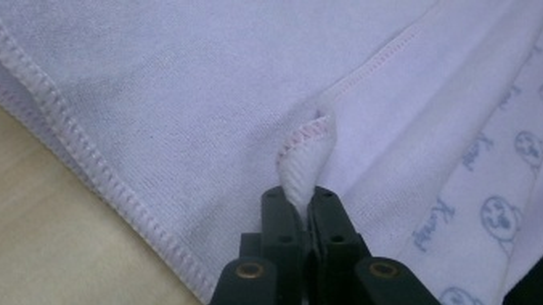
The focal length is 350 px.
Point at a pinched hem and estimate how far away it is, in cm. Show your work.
Pixel: (307, 158)
Endpoints: (278, 151), (322, 168)
Apparent span = √((322 − 278)² + (168 − 151)²) = 47 px
Physical span ≈ 1.7 cm
Distance = focal length × physical span / apparent span = 350 × 1.7 / 47 = 12.7 cm
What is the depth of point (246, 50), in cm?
16.5
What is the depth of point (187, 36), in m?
0.154
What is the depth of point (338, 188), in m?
0.147
